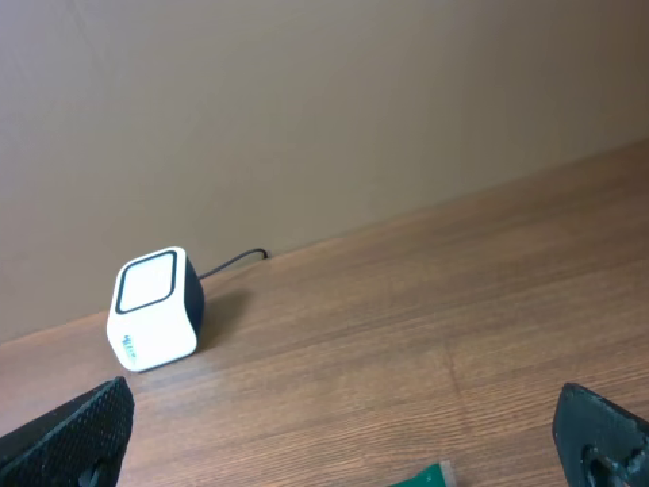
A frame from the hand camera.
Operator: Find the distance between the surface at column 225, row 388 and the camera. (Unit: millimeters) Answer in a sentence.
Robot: The surface at column 225, row 388 lies at roughly 415 millimeters from the camera.
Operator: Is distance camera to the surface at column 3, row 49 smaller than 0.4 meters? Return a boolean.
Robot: false
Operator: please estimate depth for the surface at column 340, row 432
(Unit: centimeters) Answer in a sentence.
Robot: From the viewpoint of this photo, the surface at column 340, row 432 is 32.3 centimeters away.
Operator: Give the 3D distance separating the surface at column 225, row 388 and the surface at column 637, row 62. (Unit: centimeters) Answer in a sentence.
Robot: distance from the surface at column 225, row 388 to the surface at column 637, row 62 is roughly 62.3 centimeters
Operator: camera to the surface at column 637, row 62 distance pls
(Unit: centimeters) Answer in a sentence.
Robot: From the viewpoint of this photo, the surface at column 637, row 62 is 53.3 centimeters away.
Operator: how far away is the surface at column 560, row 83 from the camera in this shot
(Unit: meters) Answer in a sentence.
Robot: The range from the camera to the surface at column 560, row 83 is 0.545 meters.
